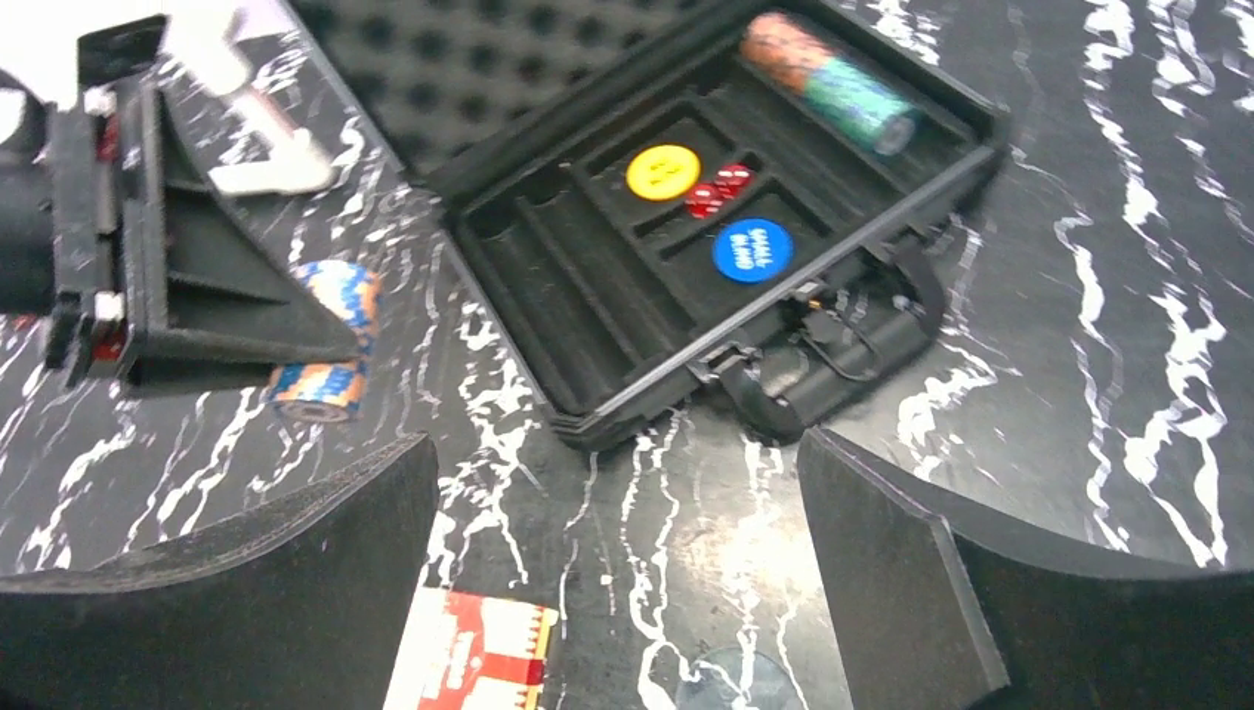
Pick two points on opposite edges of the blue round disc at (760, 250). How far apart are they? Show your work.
Physical size ≈ 4.9 cm
Edges: (714, 250), (791, 250)
Size in the image = 791 - 714 = 77 px
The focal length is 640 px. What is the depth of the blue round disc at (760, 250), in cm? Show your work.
Distance from the camera = focal length · physical size / size in the image = 640 · 4.9 / 77 = 40.7 cm
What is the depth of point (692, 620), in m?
0.340
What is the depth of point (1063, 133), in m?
0.412
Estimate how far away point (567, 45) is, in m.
0.462
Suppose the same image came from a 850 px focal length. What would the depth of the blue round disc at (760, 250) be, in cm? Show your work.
Distance from the camera = focal length · physical size / size in the image = 850 · 4.9 / 77 = 54.1 cm
